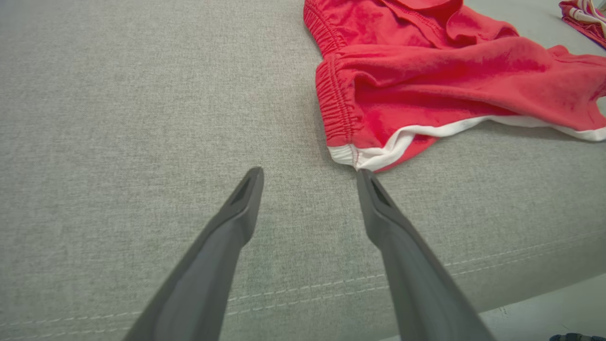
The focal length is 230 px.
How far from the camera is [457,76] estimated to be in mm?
161

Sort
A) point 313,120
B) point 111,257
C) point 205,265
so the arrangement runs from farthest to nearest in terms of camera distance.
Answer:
point 313,120 > point 111,257 > point 205,265

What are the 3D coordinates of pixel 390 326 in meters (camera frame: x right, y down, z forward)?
(0.047, 0.089, 0.121)

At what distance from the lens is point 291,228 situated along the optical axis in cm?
13.2

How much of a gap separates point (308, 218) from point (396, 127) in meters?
0.081

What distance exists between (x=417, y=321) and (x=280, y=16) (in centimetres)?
26.3

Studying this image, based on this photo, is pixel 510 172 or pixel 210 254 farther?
pixel 510 172

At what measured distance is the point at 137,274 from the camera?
0.363 feet

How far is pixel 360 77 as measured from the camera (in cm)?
13.3

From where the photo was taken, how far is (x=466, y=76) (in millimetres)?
165

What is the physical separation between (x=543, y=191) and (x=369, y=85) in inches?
6.40

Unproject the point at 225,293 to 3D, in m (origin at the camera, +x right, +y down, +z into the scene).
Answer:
(-0.024, 0.040, 0.069)

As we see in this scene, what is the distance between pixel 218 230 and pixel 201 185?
2.70 inches

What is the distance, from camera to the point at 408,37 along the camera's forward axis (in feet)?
0.640

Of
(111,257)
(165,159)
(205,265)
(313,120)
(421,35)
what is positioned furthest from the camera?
(421,35)

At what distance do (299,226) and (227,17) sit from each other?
21.0 centimetres

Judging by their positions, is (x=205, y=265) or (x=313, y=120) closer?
(x=205, y=265)

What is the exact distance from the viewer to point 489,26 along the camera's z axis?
0.668 feet

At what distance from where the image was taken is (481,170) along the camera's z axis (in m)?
0.166

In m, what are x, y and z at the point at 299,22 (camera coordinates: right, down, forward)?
(-0.003, -0.140, 0.229)

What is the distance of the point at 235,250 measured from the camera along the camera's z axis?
0.250 ft

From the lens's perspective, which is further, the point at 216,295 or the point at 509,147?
the point at 509,147

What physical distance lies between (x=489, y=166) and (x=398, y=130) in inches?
3.45
